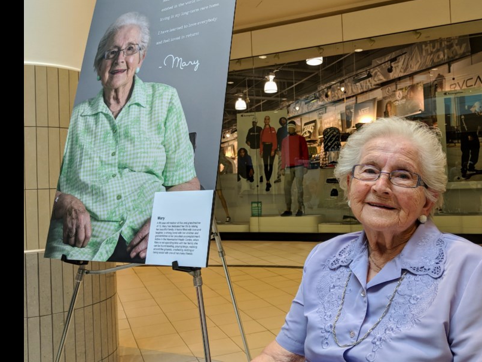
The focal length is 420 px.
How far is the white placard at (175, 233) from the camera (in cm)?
173.2
